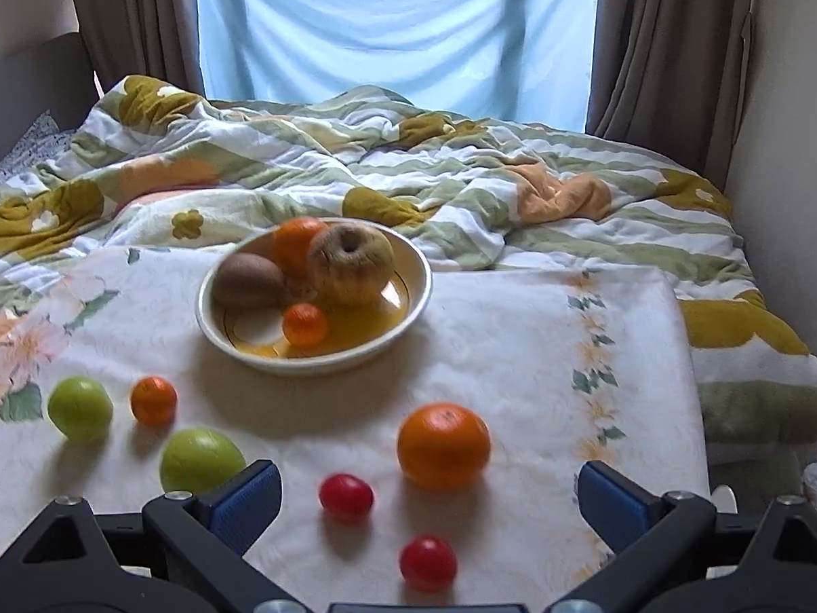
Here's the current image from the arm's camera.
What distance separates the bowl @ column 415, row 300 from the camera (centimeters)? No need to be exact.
about 41cm

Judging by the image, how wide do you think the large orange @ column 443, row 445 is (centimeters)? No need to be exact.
about 6cm

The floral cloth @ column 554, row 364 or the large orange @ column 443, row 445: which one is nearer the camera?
the large orange

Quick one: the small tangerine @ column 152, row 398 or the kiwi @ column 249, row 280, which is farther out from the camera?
the kiwi

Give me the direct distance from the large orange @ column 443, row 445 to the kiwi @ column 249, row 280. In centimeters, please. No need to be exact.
about 22cm

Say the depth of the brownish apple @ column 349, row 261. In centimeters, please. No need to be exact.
about 38cm

